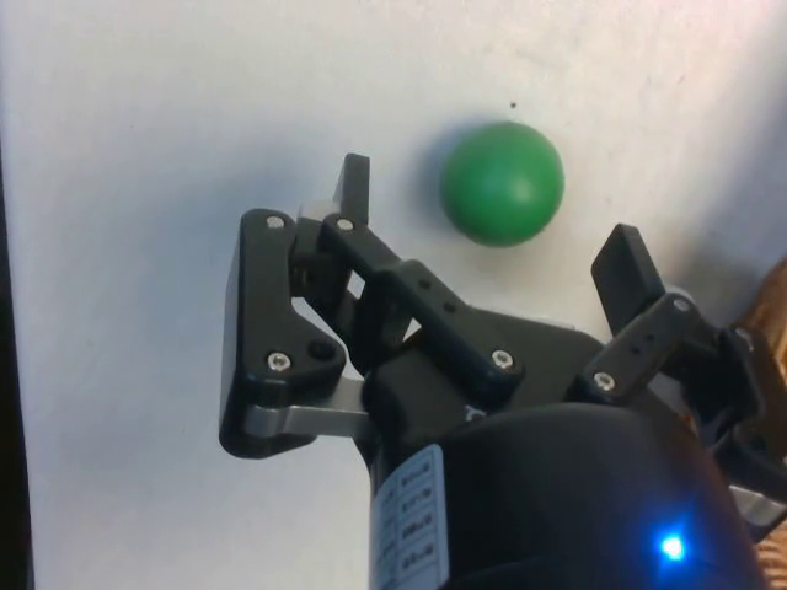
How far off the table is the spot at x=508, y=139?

3.0 cm.

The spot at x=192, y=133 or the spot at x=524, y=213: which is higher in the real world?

The spot at x=524, y=213.

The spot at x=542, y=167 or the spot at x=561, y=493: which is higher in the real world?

The spot at x=561, y=493.

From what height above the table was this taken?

27.2 cm.

